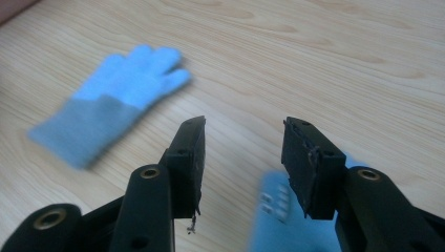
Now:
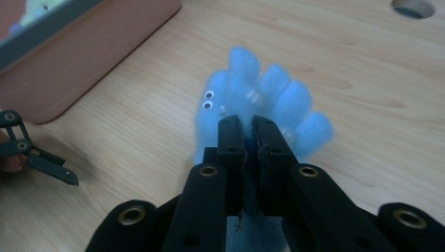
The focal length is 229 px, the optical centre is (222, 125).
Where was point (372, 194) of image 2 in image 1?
[248, 102]
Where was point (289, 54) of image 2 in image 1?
out of view
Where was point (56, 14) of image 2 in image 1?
out of view
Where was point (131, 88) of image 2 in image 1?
[44, 23]
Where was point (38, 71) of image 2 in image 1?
out of view
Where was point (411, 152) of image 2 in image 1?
[294, 67]
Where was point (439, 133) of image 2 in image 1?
[323, 52]
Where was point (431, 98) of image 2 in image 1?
[325, 24]
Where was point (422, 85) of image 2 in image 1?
[319, 14]
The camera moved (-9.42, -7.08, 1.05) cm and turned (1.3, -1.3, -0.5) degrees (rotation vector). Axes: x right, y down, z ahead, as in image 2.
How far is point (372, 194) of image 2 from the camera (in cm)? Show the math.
Same point in image 1: (248, 102)
Lens distortion: small
With the camera's turn undone = (248, 102) rotated by (-1.3, 1.3, 0.5) degrees = (253, 107)
Parallax in x = 253 - 372 = -119 px
Pixels from centre = 253 - 222 = 31 px
Depth = (focal length × move right - pixels from centre × move ahead) / parallax = (229 × (-9.42) - 31 × 1.05) / (-119) = (-2157.18 - 32.55) / (-119) = -2189.73 / (-119) = 18.4 cm
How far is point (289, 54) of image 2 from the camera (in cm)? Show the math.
Same point in image 1: out of view, so can't triangulate
Depth by eye ≈ 26.5 cm
